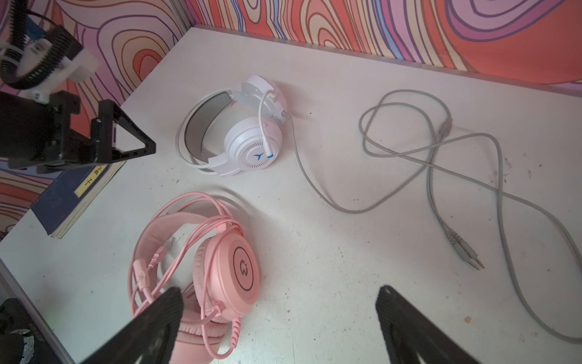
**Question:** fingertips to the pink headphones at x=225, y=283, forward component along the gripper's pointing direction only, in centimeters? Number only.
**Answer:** 9.1

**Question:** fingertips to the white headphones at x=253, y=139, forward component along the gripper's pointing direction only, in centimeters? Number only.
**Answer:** 23.7

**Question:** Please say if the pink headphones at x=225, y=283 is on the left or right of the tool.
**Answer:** left

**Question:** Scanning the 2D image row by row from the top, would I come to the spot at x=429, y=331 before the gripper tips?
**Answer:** no

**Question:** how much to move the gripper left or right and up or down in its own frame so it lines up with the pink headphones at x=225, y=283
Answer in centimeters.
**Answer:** 5.7 to the left, 10.6 down

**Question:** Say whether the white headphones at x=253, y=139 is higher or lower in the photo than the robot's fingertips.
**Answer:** higher

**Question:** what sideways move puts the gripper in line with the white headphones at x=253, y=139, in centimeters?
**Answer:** 3.5 to the left

